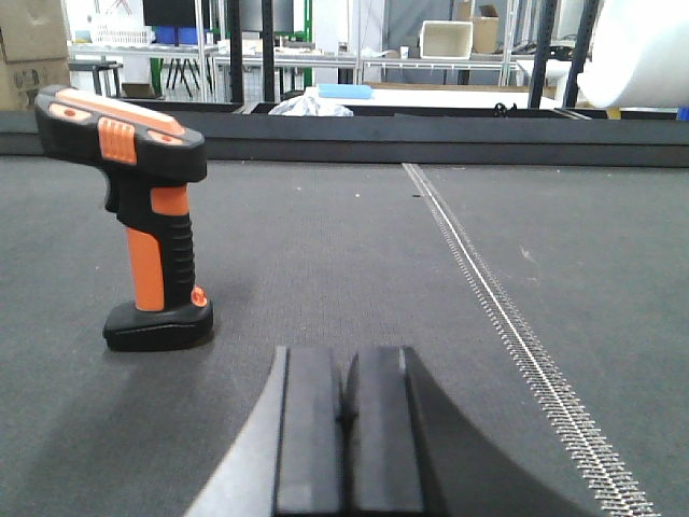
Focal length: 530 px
> Let me know the depth of the spot at (536, 201).
approximately 78.2 centimeters
> Quick one: the spot at (489, 448) or the spot at (159, 420), which is farther out from the camera?
the spot at (159, 420)
> How far does the spot at (19, 65) lie from the point of view of this shot?
approximately 98.4 centimeters
> Say whether the spot at (617, 375) is located less than 50 centimeters from the camera that shot this.
yes
> I'm trying to figure out if the spot at (267, 449) or the spot at (173, 257) is closer to the camera. Which?
the spot at (267, 449)
